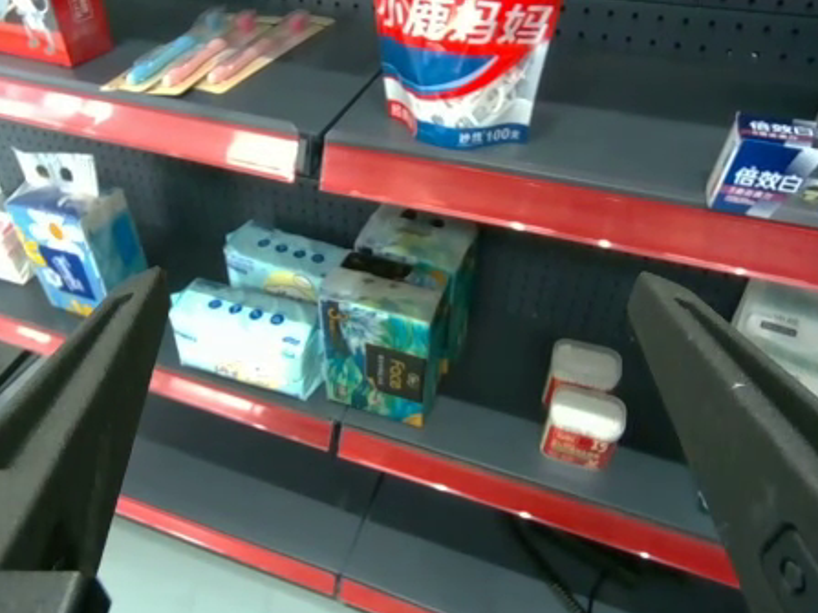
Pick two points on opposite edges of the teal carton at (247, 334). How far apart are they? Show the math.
Physical size ~ 11.9 cm
Opposite edges: (236, 379), (259, 291)
Size in the image = sqrt((259 - 236)**2 + (379 - 291)**2) = 91 px
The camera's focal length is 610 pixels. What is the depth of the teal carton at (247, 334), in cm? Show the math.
Depth = focal length * physical size / size in the image = 610 * 11.9 / 91 = 79.8 cm
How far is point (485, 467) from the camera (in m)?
0.716
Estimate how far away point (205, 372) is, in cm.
81.4
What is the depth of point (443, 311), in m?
0.691
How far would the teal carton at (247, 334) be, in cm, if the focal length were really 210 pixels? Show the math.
Depth = focal length * physical size / size in the image = 210 * 11.9 / 91 = 27.5 cm
